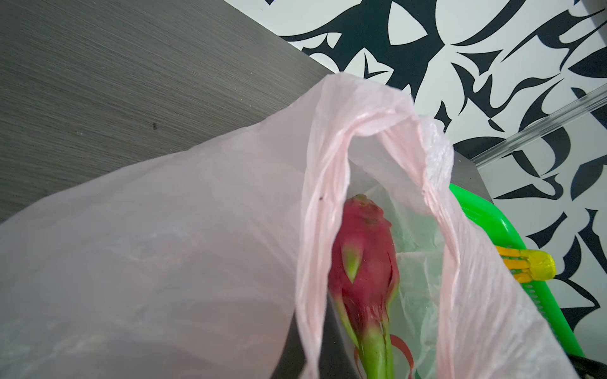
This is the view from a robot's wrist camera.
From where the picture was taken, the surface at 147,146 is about 22.2 cm away.
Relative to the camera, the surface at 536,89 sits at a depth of 61.1 cm.
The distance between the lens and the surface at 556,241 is 61.3 cm.
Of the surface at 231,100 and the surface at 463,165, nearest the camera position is the surface at 231,100.
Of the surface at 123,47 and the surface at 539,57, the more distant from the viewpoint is the surface at 539,57.
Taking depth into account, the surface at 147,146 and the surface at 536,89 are 93.5 cm apart.
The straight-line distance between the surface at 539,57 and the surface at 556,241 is 48.5 cm.
